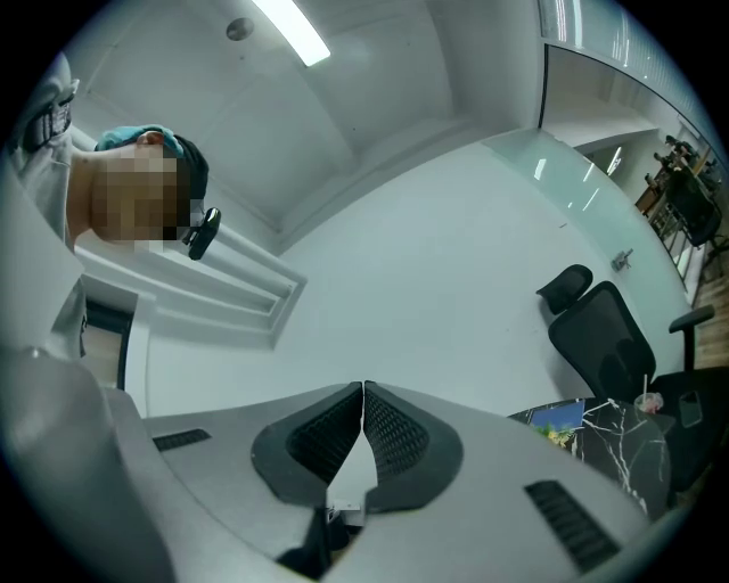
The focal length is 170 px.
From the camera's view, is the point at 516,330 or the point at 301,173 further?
the point at 301,173

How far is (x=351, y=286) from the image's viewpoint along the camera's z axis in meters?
1.198

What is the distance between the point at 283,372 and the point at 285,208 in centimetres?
197.5

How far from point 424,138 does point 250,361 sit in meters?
2.887

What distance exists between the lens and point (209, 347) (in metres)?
0.877

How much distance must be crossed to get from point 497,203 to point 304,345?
1718 millimetres

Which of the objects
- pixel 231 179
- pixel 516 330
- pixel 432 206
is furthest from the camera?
pixel 231 179

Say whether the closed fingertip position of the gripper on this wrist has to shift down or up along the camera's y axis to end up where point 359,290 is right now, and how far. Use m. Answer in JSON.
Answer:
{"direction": "up", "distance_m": 0.077}

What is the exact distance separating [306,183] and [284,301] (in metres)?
1.523

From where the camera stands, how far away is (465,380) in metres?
0.746

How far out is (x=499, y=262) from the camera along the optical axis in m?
0.842

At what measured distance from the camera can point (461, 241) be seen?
0.972 m

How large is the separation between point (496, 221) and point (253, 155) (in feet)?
7.564

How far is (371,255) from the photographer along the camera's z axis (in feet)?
3.974

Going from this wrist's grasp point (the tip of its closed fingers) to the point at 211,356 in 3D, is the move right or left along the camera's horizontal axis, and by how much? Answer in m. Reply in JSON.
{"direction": "left", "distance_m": 0.993}

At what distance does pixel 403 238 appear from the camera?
1148 mm

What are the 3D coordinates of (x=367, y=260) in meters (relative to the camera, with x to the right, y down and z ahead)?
(0.018, -0.246, 1.213)

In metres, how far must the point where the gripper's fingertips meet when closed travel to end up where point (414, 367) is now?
0.883

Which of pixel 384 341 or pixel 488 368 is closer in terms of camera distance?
pixel 488 368

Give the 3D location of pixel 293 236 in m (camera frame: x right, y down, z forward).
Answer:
(-0.856, -0.700, 1.917)

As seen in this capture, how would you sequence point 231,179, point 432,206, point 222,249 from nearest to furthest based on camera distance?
point 222,249 < point 432,206 < point 231,179

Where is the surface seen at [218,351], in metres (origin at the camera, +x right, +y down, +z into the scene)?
(-0.992, 0.384, 0.925)

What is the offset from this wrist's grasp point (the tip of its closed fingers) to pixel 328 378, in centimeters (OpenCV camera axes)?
(-22.9, 49.7, 94.0)

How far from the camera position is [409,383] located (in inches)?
33.65

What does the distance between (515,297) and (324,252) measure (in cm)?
139.0

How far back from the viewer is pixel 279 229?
2.057m

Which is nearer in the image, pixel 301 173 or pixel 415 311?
pixel 415 311
